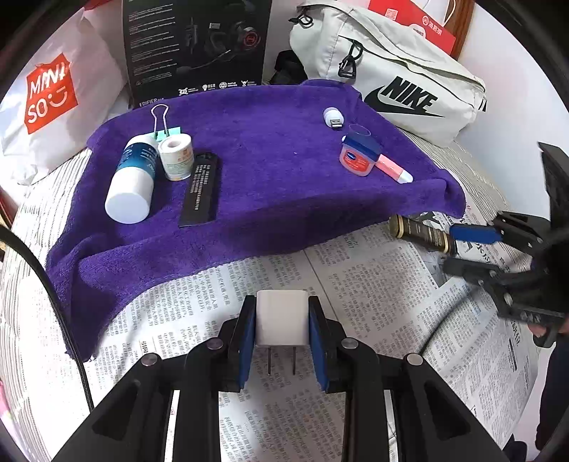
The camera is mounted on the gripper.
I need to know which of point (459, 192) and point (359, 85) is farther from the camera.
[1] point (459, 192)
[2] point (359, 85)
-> [2]
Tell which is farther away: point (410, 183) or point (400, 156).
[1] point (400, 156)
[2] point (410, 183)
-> [1]
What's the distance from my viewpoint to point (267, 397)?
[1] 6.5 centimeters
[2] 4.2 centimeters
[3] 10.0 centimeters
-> [3]
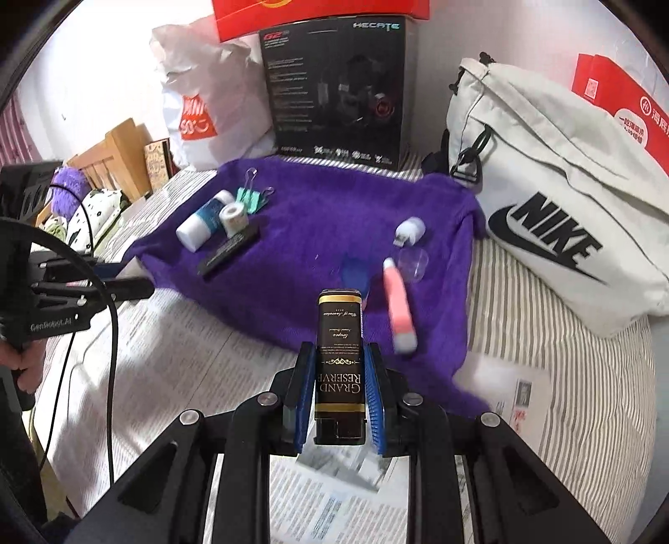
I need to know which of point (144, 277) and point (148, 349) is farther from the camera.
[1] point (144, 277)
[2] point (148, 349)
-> [2]
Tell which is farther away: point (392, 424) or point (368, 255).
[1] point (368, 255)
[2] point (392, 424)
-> [1]
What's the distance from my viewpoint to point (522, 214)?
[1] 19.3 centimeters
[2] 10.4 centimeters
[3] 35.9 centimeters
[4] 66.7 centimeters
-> [1]
